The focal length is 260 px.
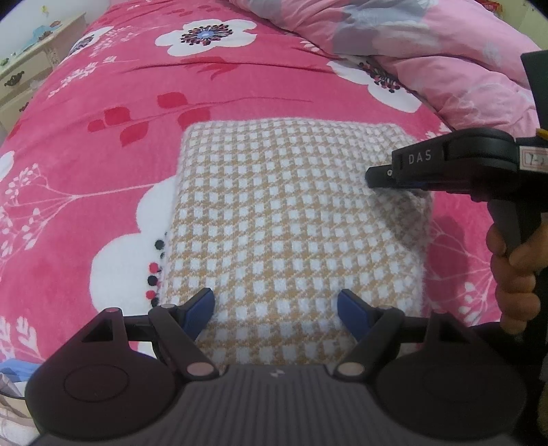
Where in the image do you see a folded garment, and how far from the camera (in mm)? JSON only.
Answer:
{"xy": [288, 213], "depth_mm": 193}

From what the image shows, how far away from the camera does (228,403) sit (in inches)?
1.93

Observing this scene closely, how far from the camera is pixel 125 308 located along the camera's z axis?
0.209 meters

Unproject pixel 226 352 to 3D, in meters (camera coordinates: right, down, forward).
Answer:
(-0.029, 0.069, 0.142)

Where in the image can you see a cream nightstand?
(31,69)

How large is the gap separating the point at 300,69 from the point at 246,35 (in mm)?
183

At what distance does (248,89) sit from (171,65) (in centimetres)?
18.4

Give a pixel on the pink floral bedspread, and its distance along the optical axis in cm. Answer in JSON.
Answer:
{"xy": [137, 113], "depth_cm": 31.3}

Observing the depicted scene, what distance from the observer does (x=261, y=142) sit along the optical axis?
22.8 cm

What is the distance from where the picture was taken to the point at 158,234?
24.2cm

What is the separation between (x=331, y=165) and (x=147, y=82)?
36.7 centimetres

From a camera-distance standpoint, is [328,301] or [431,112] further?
[431,112]

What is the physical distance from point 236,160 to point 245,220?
0.204 ft

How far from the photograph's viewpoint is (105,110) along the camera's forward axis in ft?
1.038

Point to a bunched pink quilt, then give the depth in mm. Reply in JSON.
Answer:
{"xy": [428, 41], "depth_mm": 264}

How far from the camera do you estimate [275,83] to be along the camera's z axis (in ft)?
1.152

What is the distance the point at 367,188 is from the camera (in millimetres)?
210

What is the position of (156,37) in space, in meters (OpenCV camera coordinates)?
(-0.290, -0.482, 0.433)

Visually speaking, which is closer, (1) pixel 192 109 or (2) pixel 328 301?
(2) pixel 328 301

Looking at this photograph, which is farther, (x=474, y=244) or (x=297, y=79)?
(x=297, y=79)

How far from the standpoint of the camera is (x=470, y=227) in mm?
266
